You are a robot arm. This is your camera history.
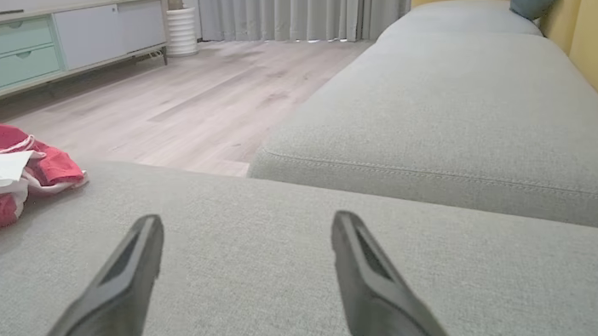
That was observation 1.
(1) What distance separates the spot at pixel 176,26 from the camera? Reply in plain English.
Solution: The distance between the camera and the spot at pixel 176,26 comes out to 3.35 m.
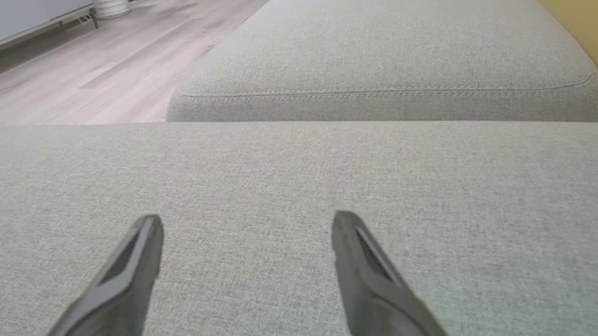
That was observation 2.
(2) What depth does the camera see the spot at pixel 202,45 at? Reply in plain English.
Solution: The photo places the spot at pixel 202,45 at a depth of 2.15 m.
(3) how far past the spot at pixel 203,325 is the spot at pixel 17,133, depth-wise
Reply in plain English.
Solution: How much farther the spot at pixel 17,133 is than the spot at pixel 203,325 from the camera: 0.26 m.
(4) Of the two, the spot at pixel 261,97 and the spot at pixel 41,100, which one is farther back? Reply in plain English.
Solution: Depth comparison of the spot at pixel 261,97 and the spot at pixel 41,100: the farther is the spot at pixel 41,100.
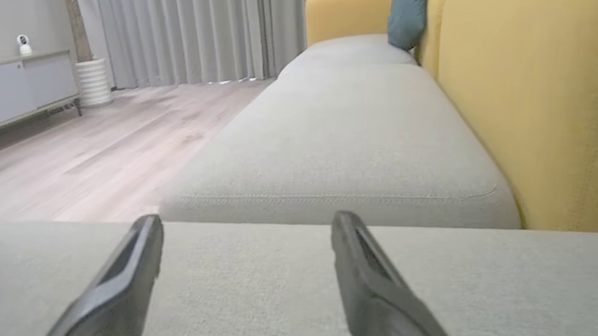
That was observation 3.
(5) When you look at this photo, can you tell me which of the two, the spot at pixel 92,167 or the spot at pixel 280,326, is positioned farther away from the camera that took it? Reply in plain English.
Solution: Checking the spot at pixel 92,167 against the spot at pixel 280,326, the farther from the camera turns out to be the spot at pixel 92,167.
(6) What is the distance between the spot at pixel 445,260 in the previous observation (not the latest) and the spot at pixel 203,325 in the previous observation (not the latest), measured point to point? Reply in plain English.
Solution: The distance separating the spot at pixel 445,260 in the previous observation (not the latest) and the spot at pixel 203,325 in the previous observation (not the latest) is roughly 0.11 m.
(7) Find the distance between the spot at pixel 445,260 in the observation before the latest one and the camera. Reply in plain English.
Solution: Along the camera's viewing axis, the spot at pixel 445,260 in the observation before the latest one is 0.20 m out.
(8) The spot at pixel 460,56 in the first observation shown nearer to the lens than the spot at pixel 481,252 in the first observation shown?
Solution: nope
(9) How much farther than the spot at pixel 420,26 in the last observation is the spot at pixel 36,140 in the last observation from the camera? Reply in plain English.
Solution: The spot at pixel 36,140 in the last observation is farther from the camera than the spot at pixel 420,26 in the last observation by 0.76 m.
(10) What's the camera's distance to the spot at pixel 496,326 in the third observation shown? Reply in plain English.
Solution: The depth at the spot at pixel 496,326 in the third observation shown is 0.30 m.
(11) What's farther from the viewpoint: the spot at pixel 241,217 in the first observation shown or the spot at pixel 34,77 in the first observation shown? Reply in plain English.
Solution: Of the spot at pixel 241,217 in the first observation shown and the spot at pixel 34,77 in the first observation shown, the one with the larger depth is the spot at pixel 34,77 in the first observation shown.
